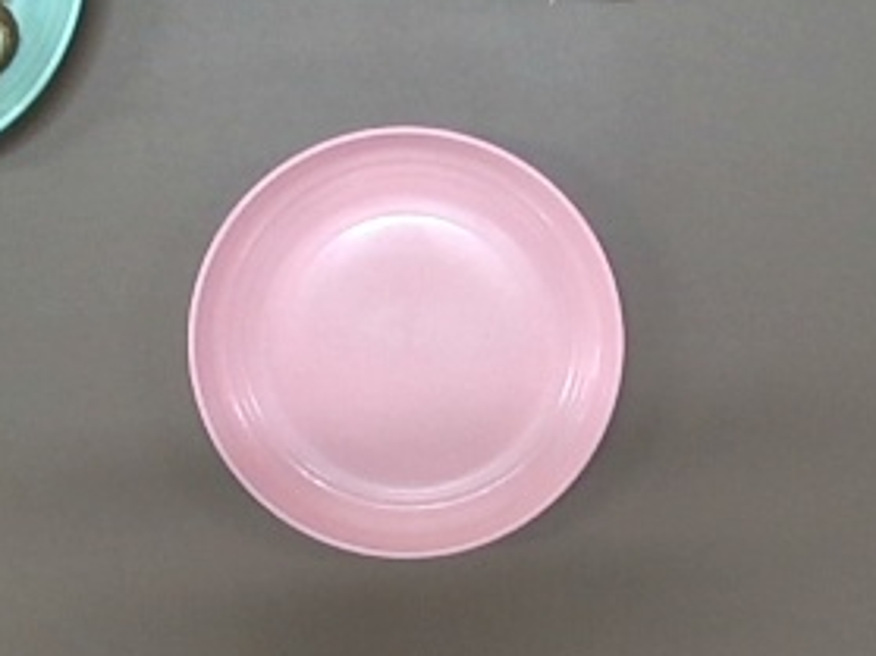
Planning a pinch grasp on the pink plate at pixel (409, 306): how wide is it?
7.8 inches

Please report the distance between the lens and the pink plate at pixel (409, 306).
22.6 inches

